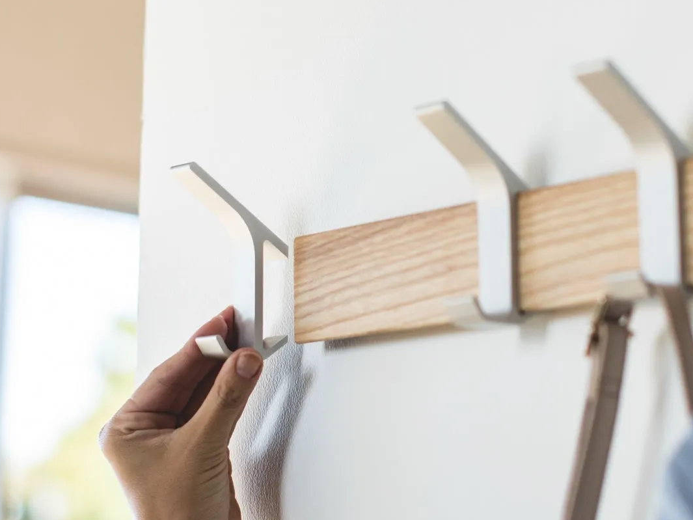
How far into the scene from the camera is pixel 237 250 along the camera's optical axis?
841 millimetres

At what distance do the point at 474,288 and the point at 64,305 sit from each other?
7.96 feet

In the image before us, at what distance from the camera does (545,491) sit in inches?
26.9

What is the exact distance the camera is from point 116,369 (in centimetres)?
306

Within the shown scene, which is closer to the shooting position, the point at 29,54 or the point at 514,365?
the point at 514,365

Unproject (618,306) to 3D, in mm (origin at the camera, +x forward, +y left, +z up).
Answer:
(628, -132, -23)

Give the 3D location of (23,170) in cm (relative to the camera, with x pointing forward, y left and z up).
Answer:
(292, 72, 20)

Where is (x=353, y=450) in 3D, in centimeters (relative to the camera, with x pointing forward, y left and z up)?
(80, 0, -12)

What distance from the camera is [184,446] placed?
0.83 m

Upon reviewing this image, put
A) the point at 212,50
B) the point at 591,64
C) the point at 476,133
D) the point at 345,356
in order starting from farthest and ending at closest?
1. the point at 212,50
2. the point at 345,356
3. the point at 476,133
4. the point at 591,64

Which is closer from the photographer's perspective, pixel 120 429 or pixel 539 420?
pixel 539 420

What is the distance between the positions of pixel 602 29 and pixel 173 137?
15.7 inches

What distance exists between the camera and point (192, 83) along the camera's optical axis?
0.98 m

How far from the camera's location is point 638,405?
646 millimetres

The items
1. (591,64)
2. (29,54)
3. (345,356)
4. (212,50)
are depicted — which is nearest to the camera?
(591,64)

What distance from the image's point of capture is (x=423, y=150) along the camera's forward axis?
79 cm

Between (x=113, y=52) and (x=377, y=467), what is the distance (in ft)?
7.79

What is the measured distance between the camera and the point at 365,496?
2.59 ft

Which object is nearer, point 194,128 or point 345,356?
point 345,356

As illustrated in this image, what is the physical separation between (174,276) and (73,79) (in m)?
2.07

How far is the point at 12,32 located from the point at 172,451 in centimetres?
220

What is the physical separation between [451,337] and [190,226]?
0.29m

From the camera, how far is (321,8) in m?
0.89
